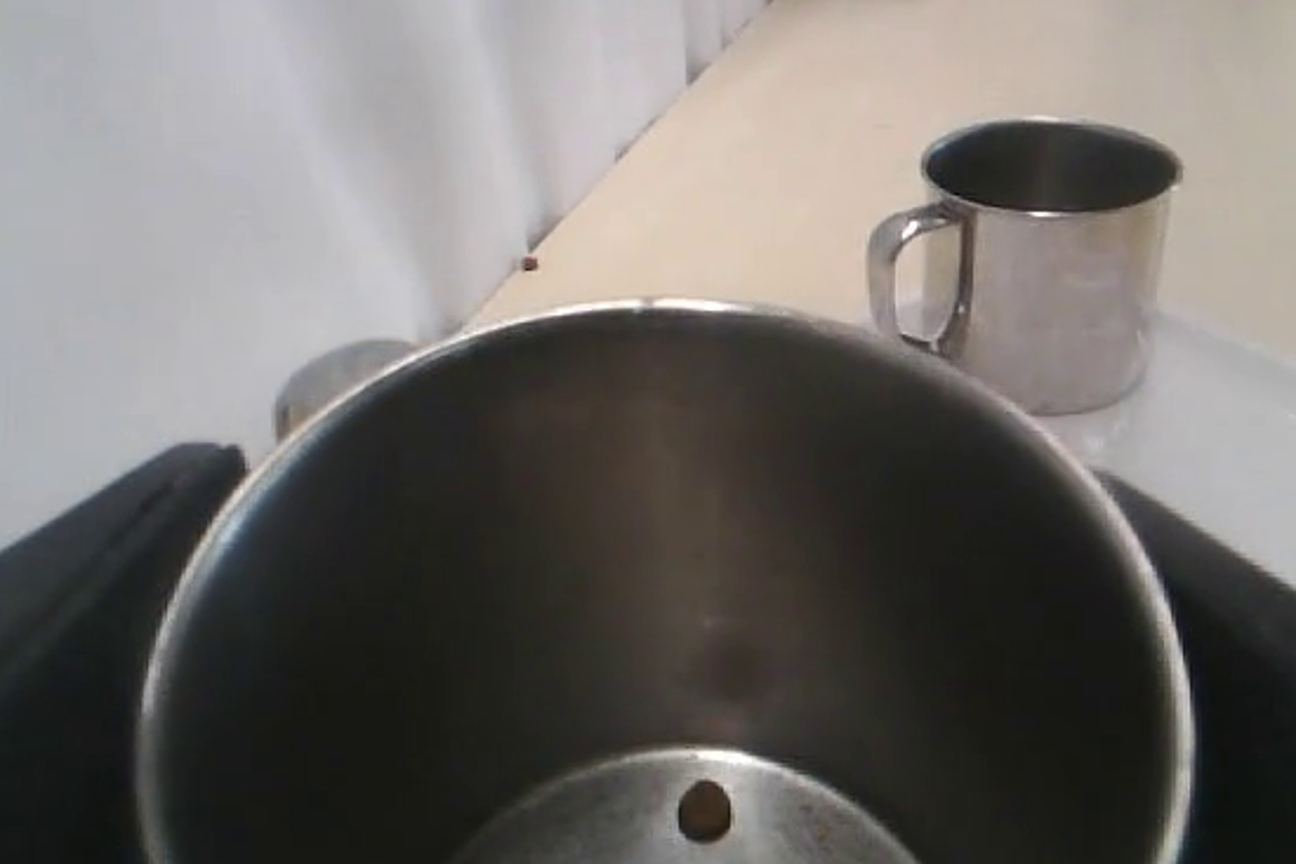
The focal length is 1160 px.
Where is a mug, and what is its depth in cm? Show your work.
Pixel: (1030, 344)
Edges: (872, 234), (1155, 284)
Size in the image = sqrt((1155 - 872)^2 + (284 - 234)^2) = 287 px
Real size ≈ 9.7 cm
Distance = focal length * real size / size in the image = 1160 * 9.7 / 287 = 39.2 cm
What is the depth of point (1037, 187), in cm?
43.4
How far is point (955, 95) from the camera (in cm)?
68.9
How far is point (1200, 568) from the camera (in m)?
0.095
